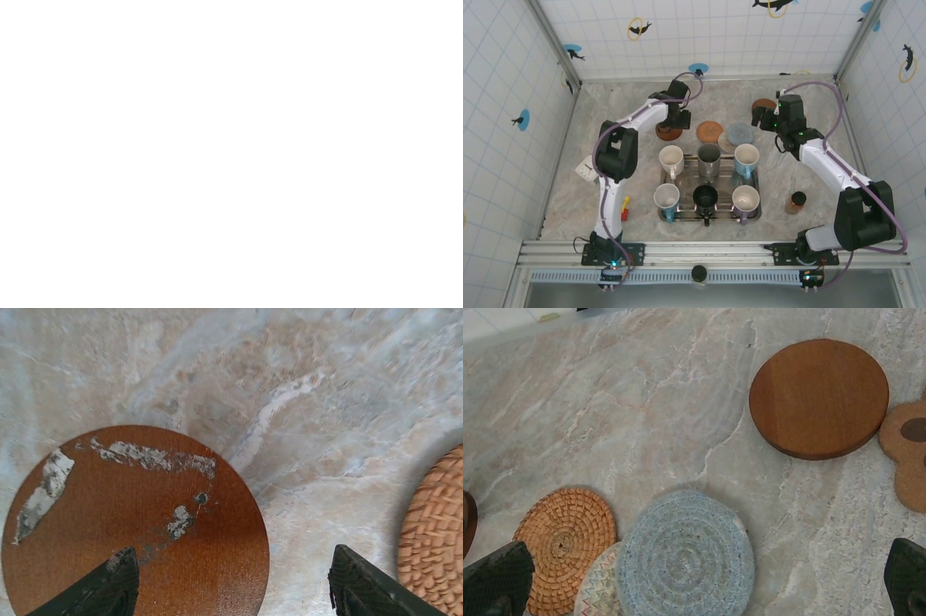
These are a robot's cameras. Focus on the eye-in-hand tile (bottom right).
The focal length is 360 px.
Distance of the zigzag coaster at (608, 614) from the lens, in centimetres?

Maybe 26.6 cm.

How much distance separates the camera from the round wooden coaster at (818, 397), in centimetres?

About 29.0 cm.

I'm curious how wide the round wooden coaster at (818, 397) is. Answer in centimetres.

My estimate is 10.7 cm.

